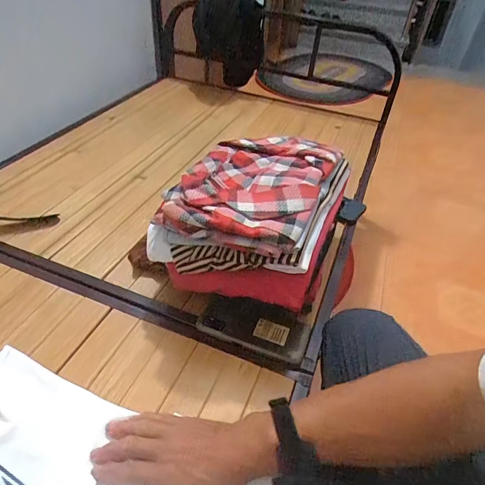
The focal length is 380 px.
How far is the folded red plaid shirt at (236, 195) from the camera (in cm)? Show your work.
Edges: (152, 222), (343, 157)
Physical span ≈ 30.0 cm
Span in the image = sqrt((343 - 152)^2 + (222 - 157)^2) = 202 px
Depth = focal length * physical span / span in the image = 380 * 30.0 / 202 = 56.4 cm
